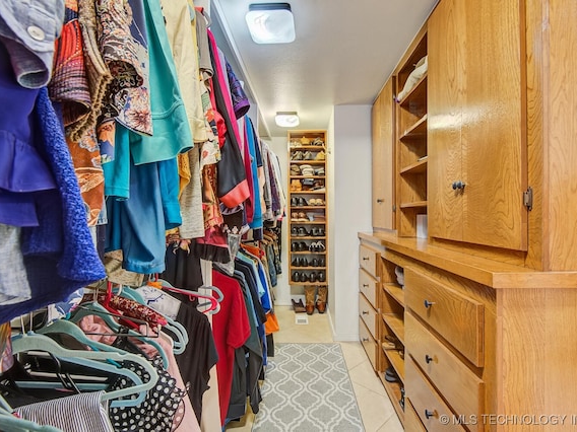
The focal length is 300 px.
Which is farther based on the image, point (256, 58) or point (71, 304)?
point (256, 58)

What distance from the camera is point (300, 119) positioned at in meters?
3.26

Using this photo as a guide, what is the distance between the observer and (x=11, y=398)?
61 cm

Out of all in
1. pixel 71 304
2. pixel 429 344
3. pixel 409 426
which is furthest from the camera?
pixel 409 426

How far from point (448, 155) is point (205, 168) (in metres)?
1.06

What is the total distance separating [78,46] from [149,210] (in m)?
0.30

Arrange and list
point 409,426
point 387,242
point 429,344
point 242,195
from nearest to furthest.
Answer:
1. point 242,195
2. point 429,344
3. point 409,426
4. point 387,242

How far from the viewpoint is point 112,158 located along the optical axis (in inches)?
20.1

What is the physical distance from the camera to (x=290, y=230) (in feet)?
12.0

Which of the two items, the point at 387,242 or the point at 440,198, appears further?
the point at 387,242

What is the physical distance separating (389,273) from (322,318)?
1.48 m

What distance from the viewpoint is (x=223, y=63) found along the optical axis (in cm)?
111

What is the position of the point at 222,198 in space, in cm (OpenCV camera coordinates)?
(-20, -6, 95)

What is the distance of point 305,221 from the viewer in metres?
3.65

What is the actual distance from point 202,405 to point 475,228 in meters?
1.22

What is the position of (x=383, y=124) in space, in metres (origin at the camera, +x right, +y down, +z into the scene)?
(0.76, -0.74, 2.38)

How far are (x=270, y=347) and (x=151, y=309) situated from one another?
5.12ft

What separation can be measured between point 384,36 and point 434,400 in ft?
6.04

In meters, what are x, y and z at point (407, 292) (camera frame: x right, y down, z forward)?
(0.59, 0.38, 1.47)

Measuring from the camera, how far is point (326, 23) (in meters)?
1.60

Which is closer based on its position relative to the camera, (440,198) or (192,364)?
(192,364)

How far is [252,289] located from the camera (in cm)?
175

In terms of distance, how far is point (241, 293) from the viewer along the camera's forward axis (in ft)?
4.91
